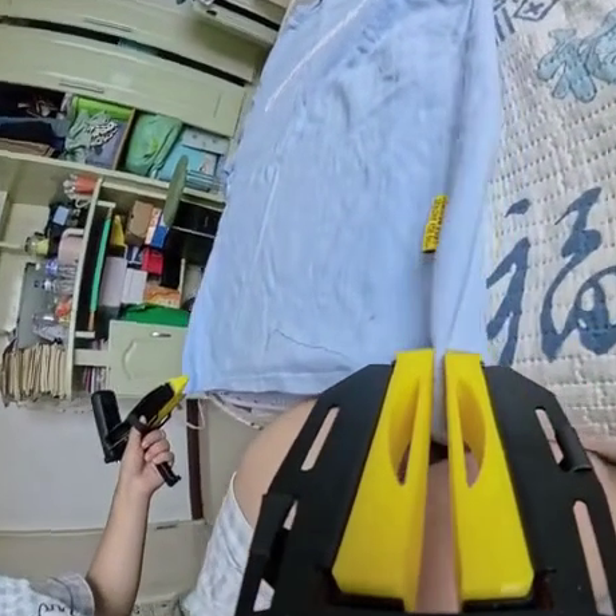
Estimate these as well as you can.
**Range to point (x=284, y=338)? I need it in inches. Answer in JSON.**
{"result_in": 18.6}

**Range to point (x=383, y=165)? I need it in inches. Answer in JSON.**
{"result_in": 14.0}

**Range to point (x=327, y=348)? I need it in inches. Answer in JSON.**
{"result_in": 15.3}

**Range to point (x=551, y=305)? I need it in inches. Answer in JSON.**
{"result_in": 7.8}

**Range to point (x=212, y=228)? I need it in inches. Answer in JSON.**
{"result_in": 111.5}

